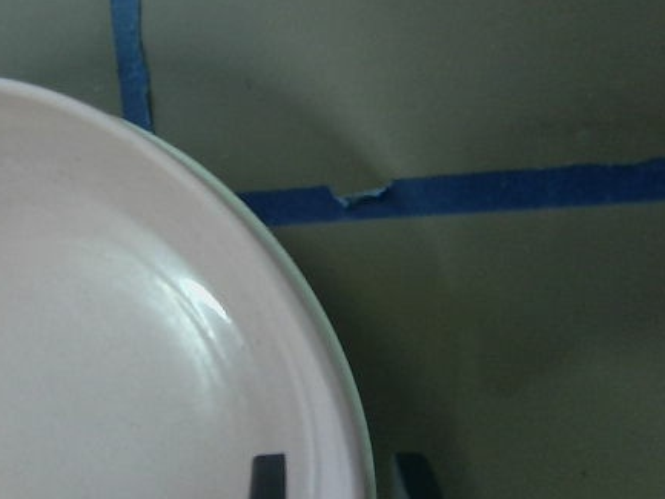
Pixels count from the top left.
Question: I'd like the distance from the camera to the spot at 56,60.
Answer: 205 millimetres.

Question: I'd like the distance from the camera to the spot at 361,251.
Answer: 190 millimetres.

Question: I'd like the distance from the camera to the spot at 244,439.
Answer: 196 millimetres.

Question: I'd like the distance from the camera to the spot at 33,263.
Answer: 207 millimetres.

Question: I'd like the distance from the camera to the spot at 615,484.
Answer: 182 millimetres.

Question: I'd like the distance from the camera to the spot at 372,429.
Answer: 197 millimetres.

